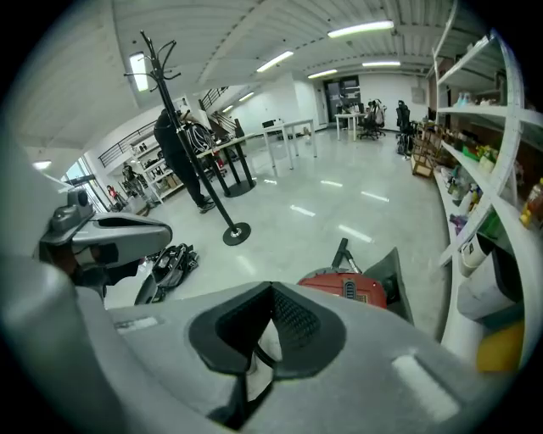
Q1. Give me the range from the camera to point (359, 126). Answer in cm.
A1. about 317.7cm

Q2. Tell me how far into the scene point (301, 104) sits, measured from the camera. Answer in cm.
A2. about 404.9cm

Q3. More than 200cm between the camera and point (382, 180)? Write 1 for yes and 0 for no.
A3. 0

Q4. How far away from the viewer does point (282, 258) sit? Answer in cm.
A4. about 90.4cm

